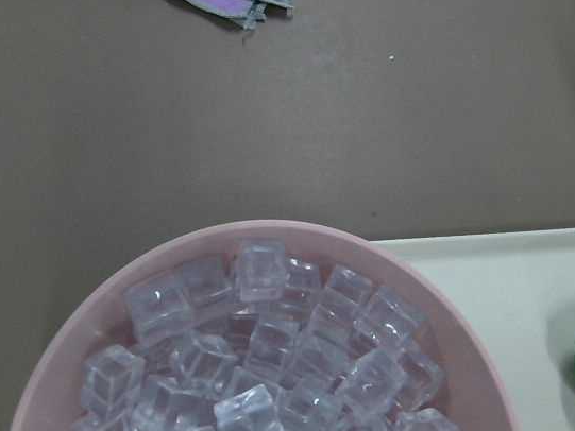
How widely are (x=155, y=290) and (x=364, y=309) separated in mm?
96

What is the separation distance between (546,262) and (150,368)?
0.826ft

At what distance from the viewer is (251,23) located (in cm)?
36.0

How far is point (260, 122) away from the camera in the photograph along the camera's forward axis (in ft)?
1.123

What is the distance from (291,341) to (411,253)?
0.386 feet

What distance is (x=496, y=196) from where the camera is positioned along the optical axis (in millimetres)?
334

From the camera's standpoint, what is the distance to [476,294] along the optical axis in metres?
0.312

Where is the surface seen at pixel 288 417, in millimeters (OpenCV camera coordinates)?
(0, 89, 220)

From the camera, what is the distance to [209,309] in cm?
22.8

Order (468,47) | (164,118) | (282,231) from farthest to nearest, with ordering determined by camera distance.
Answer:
(468,47), (164,118), (282,231)

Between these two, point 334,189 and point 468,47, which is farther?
point 468,47

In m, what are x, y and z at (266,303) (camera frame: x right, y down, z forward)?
(-0.010, 0.042, 0.235)

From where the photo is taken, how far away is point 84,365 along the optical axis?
220mm

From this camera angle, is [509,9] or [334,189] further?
[509,9]

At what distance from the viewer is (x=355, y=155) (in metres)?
0.339

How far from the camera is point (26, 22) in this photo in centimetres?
35.6

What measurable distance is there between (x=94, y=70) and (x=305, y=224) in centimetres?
22.2

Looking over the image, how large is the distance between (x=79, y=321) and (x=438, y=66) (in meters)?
0.297

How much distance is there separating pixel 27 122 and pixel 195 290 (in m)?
0.201

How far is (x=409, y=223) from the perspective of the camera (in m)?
0.326

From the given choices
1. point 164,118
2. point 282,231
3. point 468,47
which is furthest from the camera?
point 468,47

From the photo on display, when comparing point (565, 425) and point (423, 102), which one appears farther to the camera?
point (423, 102)

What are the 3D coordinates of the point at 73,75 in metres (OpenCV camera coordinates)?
(-0.152, -0.099, 0.345)
